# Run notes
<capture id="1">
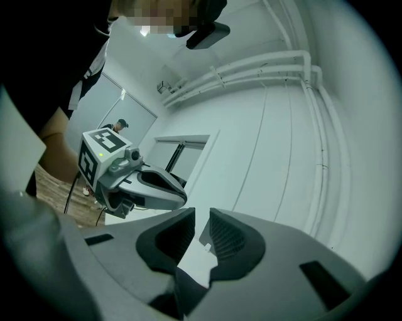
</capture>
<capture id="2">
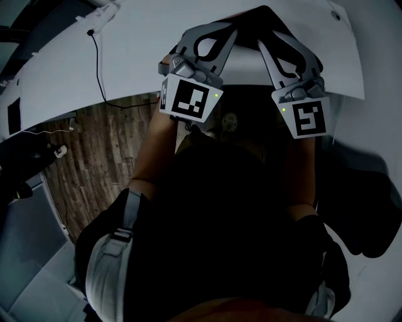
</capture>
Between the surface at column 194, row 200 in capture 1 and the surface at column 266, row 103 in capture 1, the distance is 147.0 cm.
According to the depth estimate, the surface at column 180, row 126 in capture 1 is 192.0 cm from the camera.
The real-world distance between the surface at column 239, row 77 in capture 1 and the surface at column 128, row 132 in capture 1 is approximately 294.9 cm.
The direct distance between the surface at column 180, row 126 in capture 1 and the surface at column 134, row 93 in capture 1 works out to 199.3 cm.
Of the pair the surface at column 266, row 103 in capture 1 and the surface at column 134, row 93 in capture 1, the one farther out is the surface at column 134, row 93 in capture 1.
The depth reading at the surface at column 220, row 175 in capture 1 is 93.1 cm.
